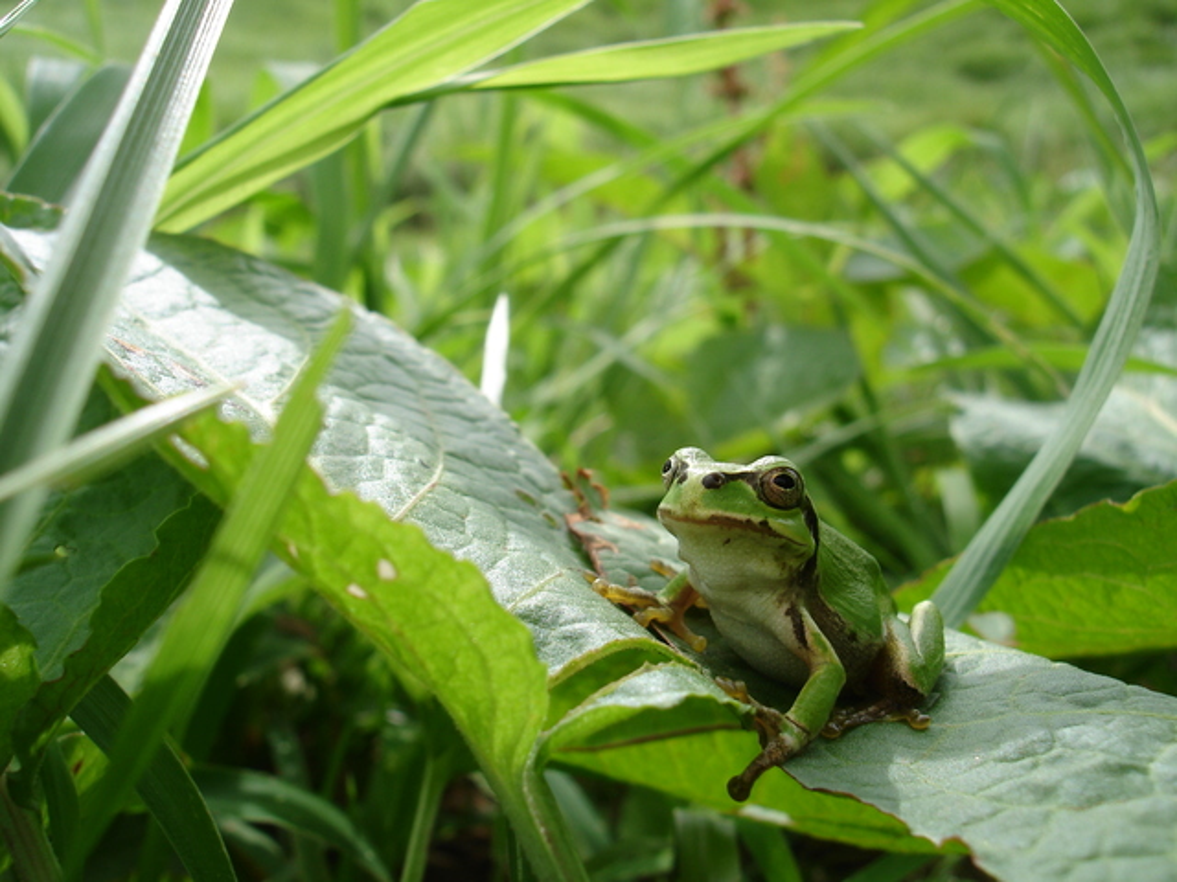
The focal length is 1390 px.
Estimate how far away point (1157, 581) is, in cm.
12.2
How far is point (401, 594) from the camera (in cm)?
9.3
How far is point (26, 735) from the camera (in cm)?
9.5
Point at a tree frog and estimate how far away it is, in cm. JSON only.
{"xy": [786, 605], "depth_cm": 12.4}
